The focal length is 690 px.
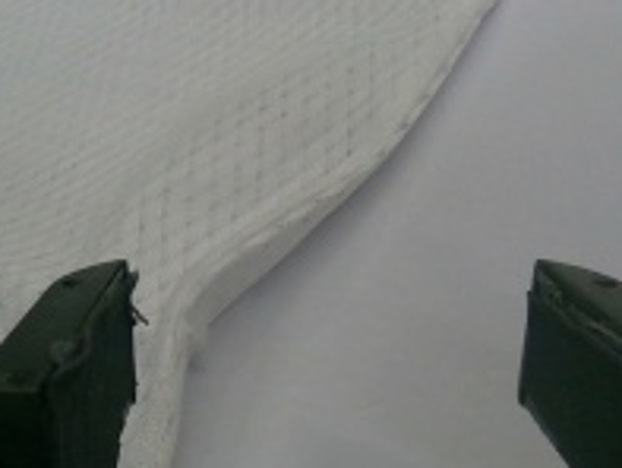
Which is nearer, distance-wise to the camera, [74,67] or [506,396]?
[506,396]

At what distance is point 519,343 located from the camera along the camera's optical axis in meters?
0.170

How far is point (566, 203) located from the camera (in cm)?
19.0

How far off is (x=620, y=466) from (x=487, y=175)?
126mm

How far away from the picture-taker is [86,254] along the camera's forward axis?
191mm

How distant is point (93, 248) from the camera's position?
7.59 inches

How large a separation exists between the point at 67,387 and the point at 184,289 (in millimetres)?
109

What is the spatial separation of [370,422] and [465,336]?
0.032m

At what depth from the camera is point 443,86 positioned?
8.54 inches

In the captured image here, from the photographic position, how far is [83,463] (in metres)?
0.074

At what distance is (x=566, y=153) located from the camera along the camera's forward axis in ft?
0.655

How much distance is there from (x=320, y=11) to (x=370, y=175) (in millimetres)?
74

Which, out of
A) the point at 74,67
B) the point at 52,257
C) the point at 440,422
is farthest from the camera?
the point at 74,67

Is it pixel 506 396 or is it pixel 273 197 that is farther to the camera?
pixel 273 197

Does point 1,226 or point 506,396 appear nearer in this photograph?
point 506,396

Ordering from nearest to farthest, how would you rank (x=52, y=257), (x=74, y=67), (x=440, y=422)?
(x=440, y=422)
(x=52, y=257)
(x=74, y=67)

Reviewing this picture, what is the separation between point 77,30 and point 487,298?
17.6 cm

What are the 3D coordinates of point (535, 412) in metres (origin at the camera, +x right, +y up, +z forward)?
(0.032, -0.026, 0.100)

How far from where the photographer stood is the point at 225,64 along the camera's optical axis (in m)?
0.232

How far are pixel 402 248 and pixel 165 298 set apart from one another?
0.065 meters

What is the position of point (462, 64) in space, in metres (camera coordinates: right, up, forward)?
(0.047, 0.053, 0.221)

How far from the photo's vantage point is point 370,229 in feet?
0.627

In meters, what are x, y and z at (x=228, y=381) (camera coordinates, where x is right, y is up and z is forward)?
(-0.021, -0.037, 0.170)
